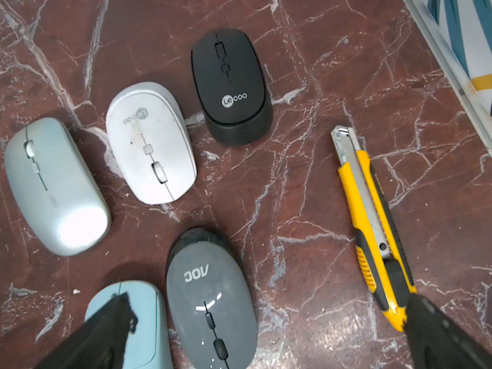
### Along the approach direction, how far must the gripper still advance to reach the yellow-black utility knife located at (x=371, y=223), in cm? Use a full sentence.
The forward offset of the yellow-black utility knife located at (x=371, y=223) from the gripper's fingertips along the gripper's axis is 12cm.

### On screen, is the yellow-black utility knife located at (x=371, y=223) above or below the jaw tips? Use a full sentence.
The yellow-black utility knife located at (x=371, y=223) appears above the jaw tips in the frame.

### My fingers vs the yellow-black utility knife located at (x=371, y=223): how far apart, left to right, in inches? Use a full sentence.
Taken left-right from the claw, the yellow-black utility knife located at (x=371, y=223) is located 3in to the right.

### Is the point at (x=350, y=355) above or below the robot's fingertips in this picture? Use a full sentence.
The point at (x=350, y=355) appears below the robot's fingertips in the picture.

